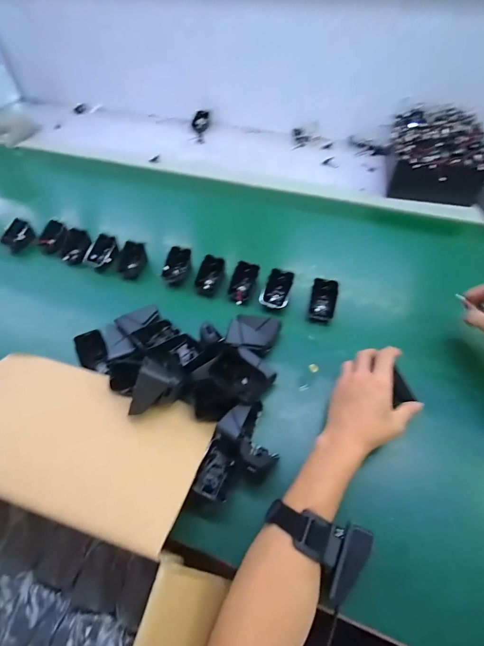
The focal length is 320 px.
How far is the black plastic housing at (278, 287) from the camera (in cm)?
54.4
